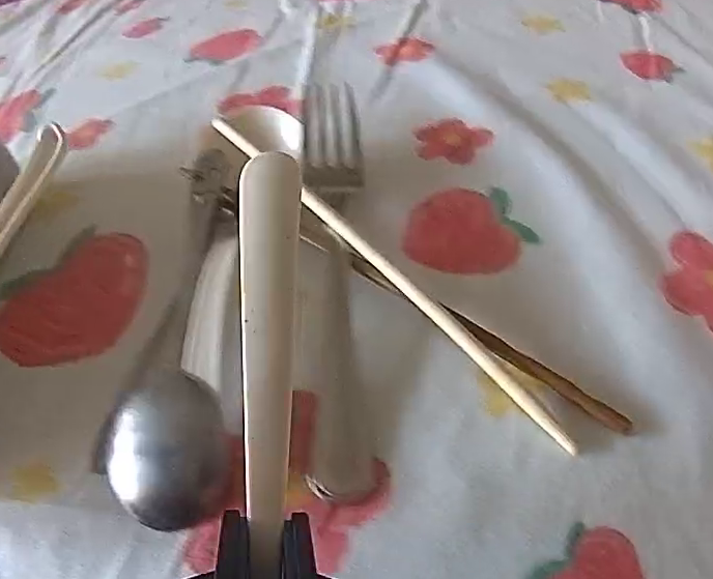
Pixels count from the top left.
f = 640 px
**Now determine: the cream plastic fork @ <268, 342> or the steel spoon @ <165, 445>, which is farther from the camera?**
The steel spoon

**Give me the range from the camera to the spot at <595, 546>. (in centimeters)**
16 cm

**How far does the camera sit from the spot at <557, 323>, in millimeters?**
216 mm

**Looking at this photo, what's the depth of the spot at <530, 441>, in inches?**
7 in

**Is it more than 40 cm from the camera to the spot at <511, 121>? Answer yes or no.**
No

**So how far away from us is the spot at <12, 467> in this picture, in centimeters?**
21 cm

